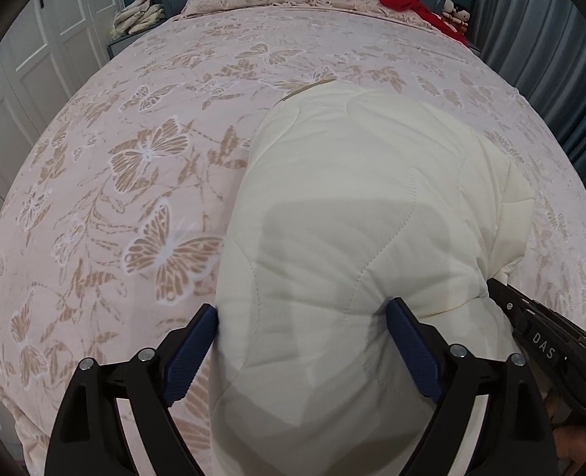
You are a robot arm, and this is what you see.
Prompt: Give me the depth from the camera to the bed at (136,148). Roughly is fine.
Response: 0.27 meters

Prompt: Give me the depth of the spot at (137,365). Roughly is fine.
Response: 0.06 meters

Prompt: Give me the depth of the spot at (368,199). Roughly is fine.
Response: 0.11 meters

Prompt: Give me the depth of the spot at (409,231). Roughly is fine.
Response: 0.11 meters

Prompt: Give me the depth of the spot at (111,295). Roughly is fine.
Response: 0.18 meters

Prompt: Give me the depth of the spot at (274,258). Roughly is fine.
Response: 0.11 meters

